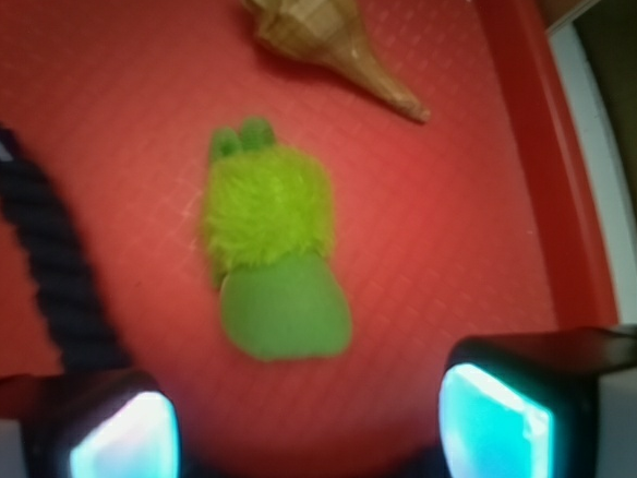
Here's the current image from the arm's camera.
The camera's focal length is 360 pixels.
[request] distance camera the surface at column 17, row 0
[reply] 11.6 cm
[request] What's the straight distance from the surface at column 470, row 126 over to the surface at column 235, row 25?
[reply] 9.9 cm
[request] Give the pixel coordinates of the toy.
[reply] column 271, row 260
